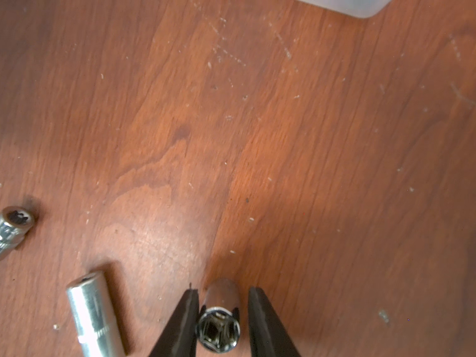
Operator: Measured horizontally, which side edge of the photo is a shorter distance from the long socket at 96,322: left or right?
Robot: Left.
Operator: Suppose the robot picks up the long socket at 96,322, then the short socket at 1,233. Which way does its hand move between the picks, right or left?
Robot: Left.
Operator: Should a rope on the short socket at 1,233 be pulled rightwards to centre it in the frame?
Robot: Yes.
